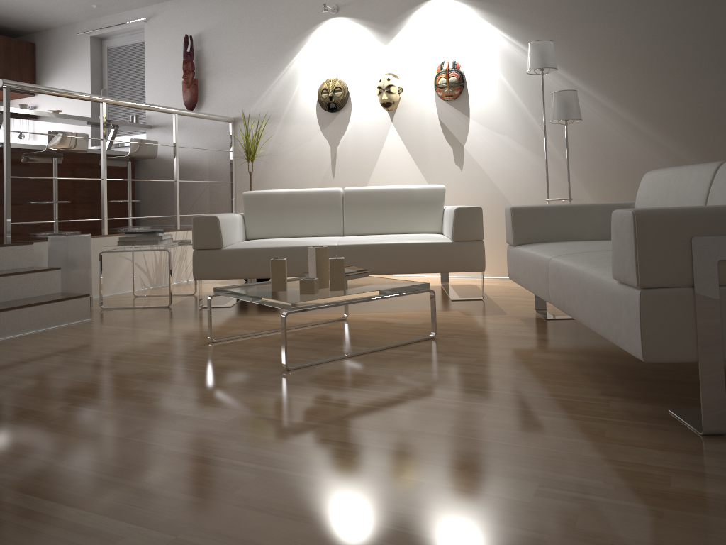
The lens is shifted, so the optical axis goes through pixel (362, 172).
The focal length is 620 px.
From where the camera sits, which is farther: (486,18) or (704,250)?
(486,18)

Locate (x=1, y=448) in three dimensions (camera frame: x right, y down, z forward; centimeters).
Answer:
(-96, 73, 165)

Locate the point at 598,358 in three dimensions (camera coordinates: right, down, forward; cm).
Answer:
(90, 70, 237)

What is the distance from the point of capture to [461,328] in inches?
118

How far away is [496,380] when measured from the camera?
2116 mm

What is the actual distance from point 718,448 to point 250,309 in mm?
2743

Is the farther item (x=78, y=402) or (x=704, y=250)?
(x=78, y=402)

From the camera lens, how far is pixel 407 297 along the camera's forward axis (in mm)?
4023

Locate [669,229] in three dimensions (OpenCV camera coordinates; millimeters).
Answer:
(788, 145, 1596)

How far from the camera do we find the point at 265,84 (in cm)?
590

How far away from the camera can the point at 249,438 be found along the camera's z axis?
1.66 metres

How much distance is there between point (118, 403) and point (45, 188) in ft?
13.8

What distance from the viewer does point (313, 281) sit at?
2.56m

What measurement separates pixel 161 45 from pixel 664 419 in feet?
19.7

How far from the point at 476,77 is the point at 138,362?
3388 mm

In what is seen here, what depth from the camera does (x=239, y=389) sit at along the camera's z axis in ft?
6.93

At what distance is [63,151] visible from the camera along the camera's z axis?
515 centimetres

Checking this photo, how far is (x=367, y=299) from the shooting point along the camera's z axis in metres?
2.59

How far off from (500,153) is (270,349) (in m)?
2.76

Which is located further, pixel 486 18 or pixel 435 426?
pixel 486 18

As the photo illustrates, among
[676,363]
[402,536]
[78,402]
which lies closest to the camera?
[402,536]

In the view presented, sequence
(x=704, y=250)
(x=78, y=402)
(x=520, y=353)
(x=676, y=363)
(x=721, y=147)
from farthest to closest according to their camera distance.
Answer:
(x=721, y=147) → (x=520, y=353) → (x=676, y=363) → (x=78, y=402) → (x=704, y=250)

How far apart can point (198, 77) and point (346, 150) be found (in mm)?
1883
